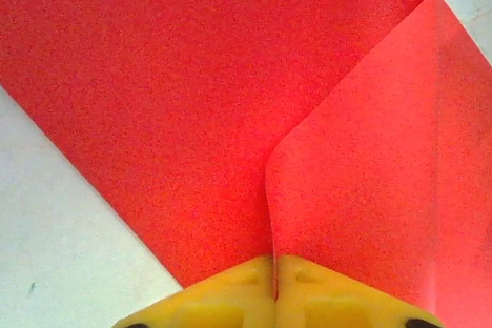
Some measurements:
Tell me the sideways offset of the red paper seen at x=168, y=19 relative to the end effector. (Unit: centimetres)
=> 2.5 cm to the left
I want to know how far the red paper seen at x=168, y=19 is from the camera. (Unit: centimetres)
=> ~9.4 cm
